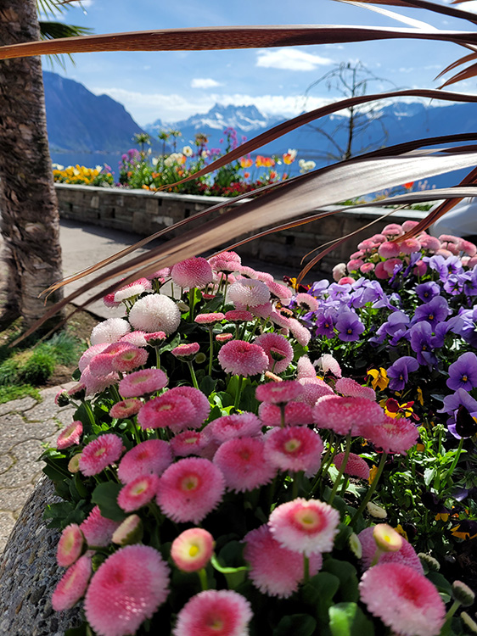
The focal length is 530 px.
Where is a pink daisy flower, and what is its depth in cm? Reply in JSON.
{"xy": [275, 564], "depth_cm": 27.7}
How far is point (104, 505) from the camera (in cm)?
32.1
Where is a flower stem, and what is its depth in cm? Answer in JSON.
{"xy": [370, 489], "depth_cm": 36.7}
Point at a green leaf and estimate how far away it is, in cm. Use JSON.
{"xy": [321, 594], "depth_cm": 29.2}
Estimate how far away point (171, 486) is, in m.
0.28
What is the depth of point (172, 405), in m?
0.33
